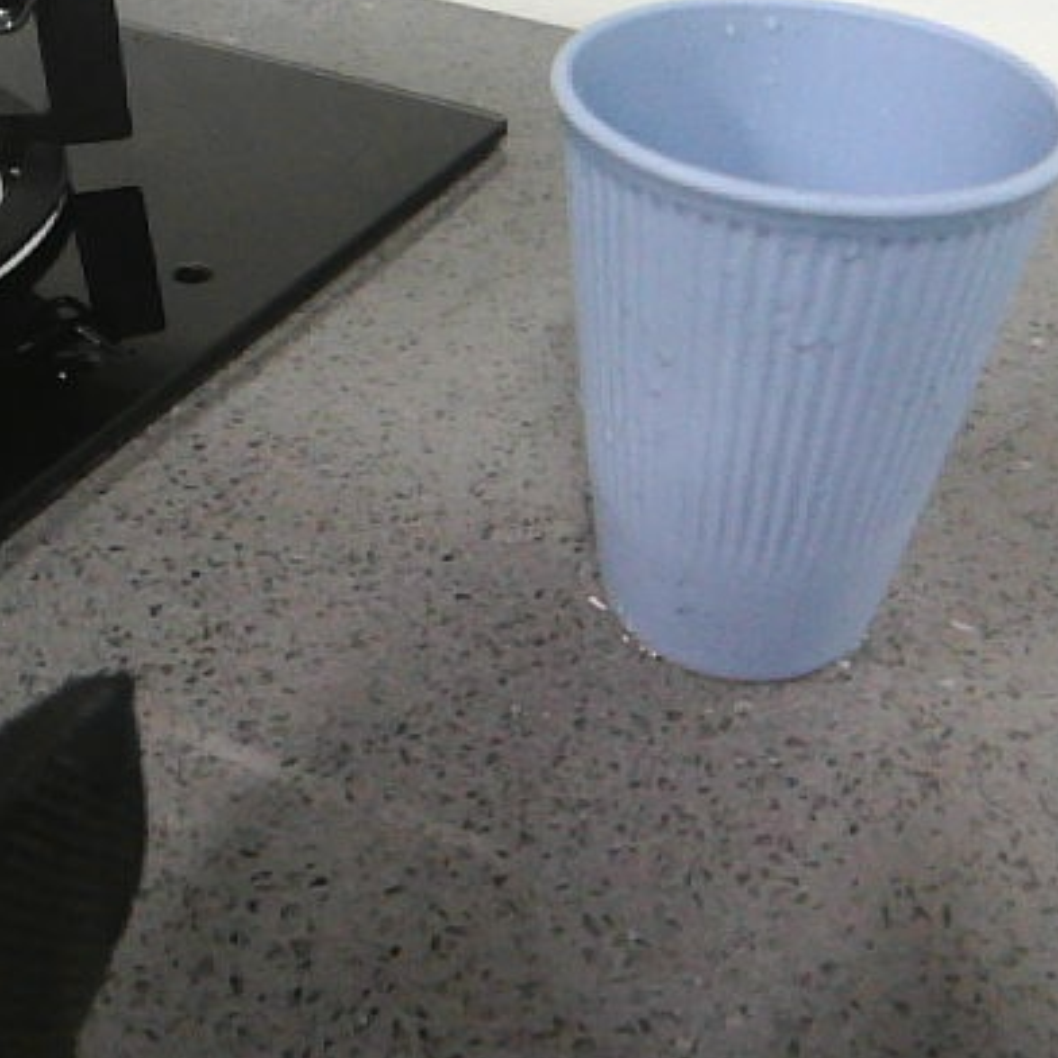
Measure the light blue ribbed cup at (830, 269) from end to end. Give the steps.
Actual size ~ 11.7 cm
Edges: (806, 0), (863, 637)
Size in the image = sqrt((863 - 806)**2 + (637 - 0)**2) = 640 px
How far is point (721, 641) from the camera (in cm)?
23.7
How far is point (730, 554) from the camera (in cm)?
21.8
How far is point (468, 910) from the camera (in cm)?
20.5
